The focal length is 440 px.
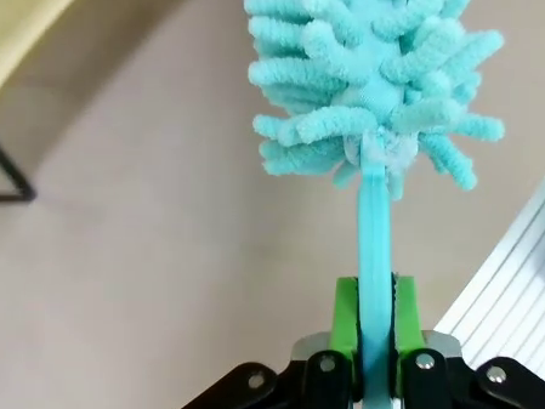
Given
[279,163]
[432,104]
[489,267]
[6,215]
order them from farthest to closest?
[489,267]
[6,215]
[279,163]
[432,104]

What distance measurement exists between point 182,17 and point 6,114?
0.196 meters

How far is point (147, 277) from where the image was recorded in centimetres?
38.5

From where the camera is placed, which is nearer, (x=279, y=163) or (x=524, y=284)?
(x=279, y=163)

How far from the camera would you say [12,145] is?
0.371 meters

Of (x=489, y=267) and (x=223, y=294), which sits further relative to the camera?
(x=489, y=267)

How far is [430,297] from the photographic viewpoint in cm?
40.6

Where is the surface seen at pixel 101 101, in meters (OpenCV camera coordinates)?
(-0.159, -0.093, 0.378)

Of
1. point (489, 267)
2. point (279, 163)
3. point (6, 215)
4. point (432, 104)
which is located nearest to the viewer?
point (432, 104)

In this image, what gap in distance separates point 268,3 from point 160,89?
27.3cm

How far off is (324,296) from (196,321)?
0.120 m

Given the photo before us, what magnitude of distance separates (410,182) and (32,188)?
0.359 m

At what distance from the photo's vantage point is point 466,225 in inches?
16.04

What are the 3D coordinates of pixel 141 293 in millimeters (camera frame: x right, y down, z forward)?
(-120, 80, 385)

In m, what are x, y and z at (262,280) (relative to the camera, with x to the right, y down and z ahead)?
(-0.009, 0.069, 0.393)

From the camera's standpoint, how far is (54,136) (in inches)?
14.76

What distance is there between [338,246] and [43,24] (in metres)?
0.300

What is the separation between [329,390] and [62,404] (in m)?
0.393

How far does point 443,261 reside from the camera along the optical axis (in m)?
0.406

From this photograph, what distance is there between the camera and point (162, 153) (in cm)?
38.3

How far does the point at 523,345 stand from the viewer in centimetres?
57.1

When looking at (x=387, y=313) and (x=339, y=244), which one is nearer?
(x=387, y=313)

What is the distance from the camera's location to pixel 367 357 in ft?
0.408
